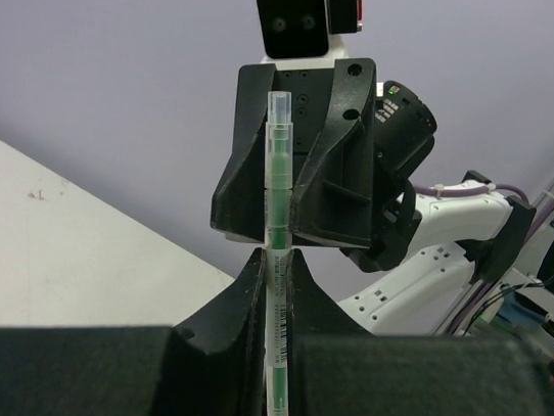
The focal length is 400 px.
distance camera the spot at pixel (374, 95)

approx. 21.1 centimetres

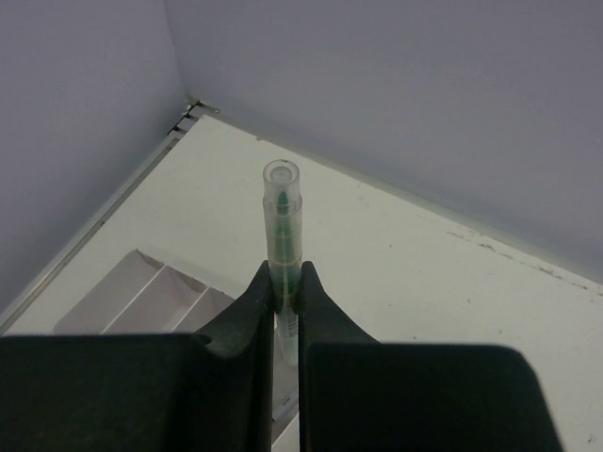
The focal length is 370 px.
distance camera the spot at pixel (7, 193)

approx. 35.4 centimetres

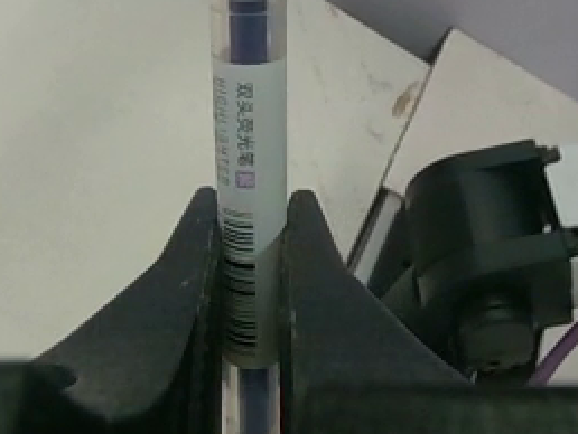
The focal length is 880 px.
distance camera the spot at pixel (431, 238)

approx. 40.1 centimetres

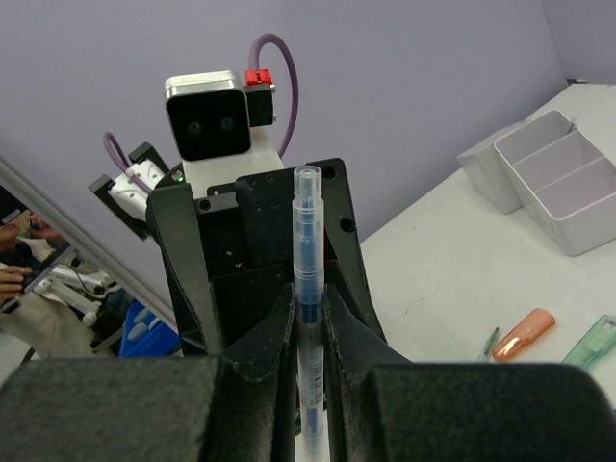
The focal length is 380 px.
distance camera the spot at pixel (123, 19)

approx. 63.0 centimetres

